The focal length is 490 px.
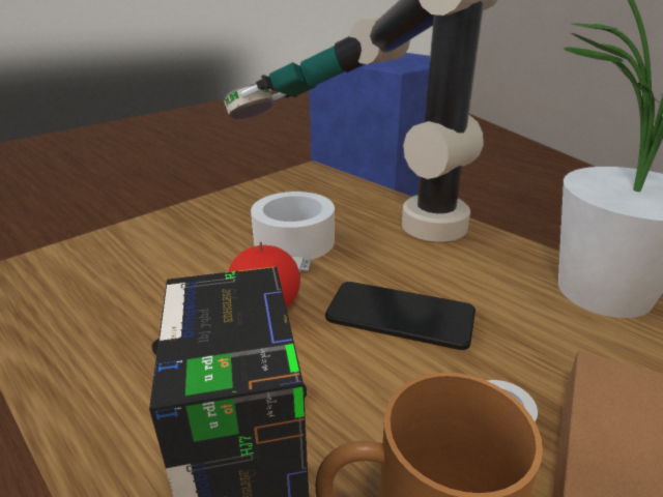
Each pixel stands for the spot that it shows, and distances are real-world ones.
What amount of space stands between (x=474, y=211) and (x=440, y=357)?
8.241 feet

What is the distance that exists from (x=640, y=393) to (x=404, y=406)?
7.66 inches

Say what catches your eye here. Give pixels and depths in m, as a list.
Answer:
- phone (403,315): 0.490 m
- box (229,388): 0.191 m
- can (248,104): 0.847 m

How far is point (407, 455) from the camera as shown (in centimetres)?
30.7

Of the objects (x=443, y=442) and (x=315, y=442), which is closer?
(x=443, y=442)

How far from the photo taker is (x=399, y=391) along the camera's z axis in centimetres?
27.0

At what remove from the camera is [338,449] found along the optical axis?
0.259 meters

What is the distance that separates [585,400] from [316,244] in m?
0.338

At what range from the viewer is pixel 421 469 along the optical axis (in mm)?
321

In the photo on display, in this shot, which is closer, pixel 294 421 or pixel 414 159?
pixel 294 421

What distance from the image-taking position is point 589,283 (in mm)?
490

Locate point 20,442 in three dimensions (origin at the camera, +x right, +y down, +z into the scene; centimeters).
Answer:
(-93.8, 58.5, 146.6)

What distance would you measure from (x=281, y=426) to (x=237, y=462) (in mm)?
26

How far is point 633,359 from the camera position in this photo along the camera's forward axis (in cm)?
44.4

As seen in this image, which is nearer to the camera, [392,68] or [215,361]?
[215,361]

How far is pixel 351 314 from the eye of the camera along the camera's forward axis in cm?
49.2

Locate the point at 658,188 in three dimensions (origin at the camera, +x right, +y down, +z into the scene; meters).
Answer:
(0.322, -0.059, 0.480)

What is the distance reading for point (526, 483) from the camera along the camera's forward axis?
0.729 feet
